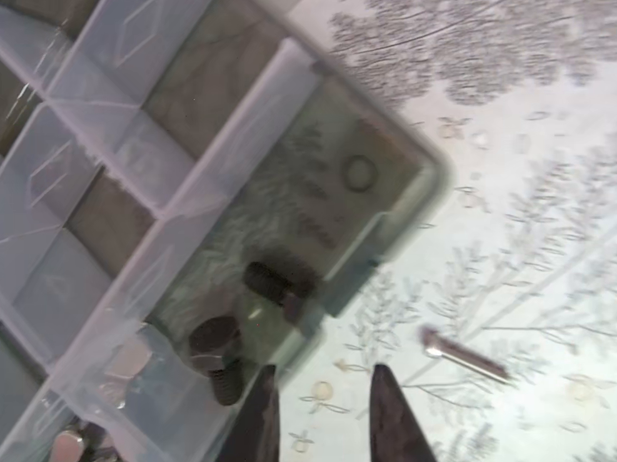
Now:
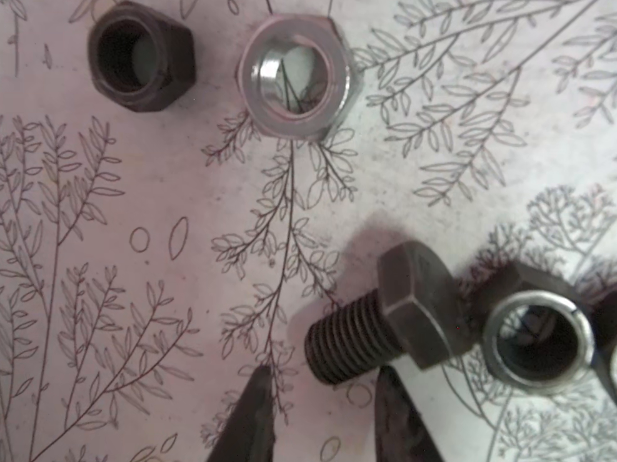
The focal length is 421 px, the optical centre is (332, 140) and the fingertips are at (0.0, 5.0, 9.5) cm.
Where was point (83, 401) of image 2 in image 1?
[559, 321]
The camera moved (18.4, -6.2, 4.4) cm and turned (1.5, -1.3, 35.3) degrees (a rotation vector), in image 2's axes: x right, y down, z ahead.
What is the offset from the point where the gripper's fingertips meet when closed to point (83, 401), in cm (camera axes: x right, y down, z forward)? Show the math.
Same point in image 1: (559, 321)
Lens distortion: small
With the camera's turn undone = (559, 321) rotated by (-1.5, 1.3, -35.3) degrees = (641, 164)
Disparity in x = 641 − 83 = 558 px
Pixels from centre = 641 − 332 = 309 px
Depth = (focal length × move right − pixels from centre × move ahead) ÷ disparity = (421 × 18.4 − 309 × 4.4) ÷ 558 = (7746.4 − 1359.6) ÷ 558 = 6386.8 ÷ 558 = 11.4 cm
Right of the camera ≈ -6.7 cm
Down from the camera ≈ 6.6 cm
Offset = (right, down, depth) − fingertips = (-6.7, 6.6, 11.4) − (0.0, 5.0, 9.5) = (-6.7, 1.6, 1.9) cm
Would the fingertips close on that exact spot? no
